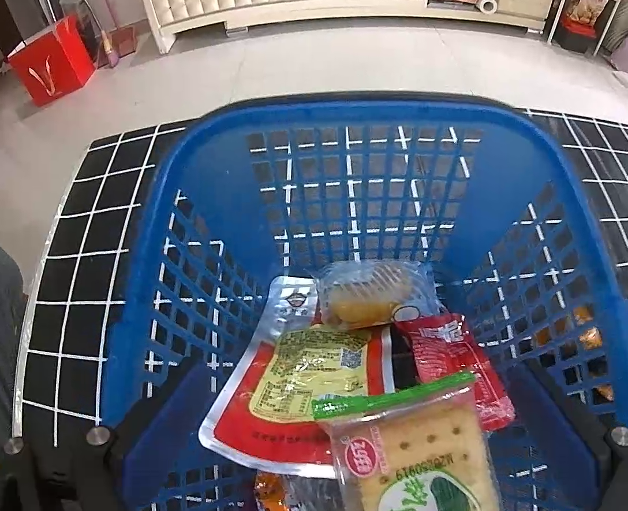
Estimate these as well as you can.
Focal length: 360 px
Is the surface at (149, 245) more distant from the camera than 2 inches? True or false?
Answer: True.
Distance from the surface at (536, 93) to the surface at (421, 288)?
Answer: 1186 millimetres.
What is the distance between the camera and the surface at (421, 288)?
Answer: 186 millimetres.
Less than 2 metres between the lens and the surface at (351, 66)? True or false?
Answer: True.
